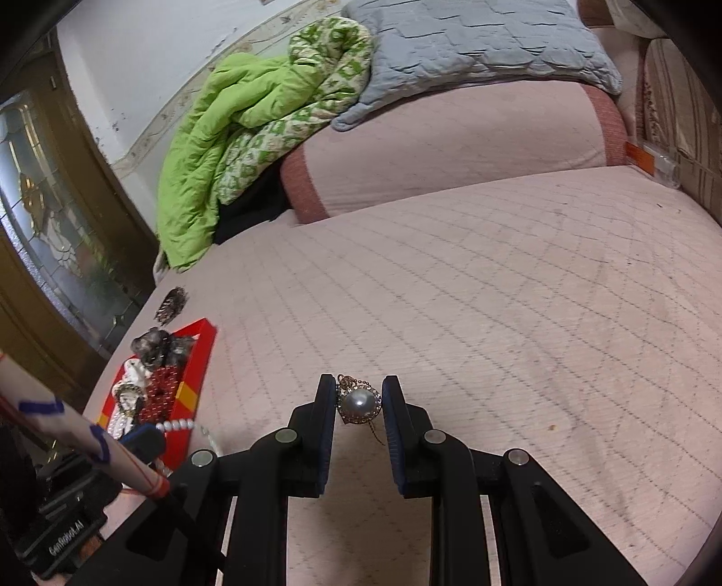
- lens-to-point (423, 469) distance (centimeters): 6.8
- viewer distance to point (394, 166) (centimeters): 47.5
- estimated depth of point (252, 408) (centimeters): 25.8
- point (299, 201) depth (centimeters): 57.9
- point (161, 122) depth value (centimeters): 69.0
- greater camera distance (point (355, 281), point (288, 154)): point (288, 154)
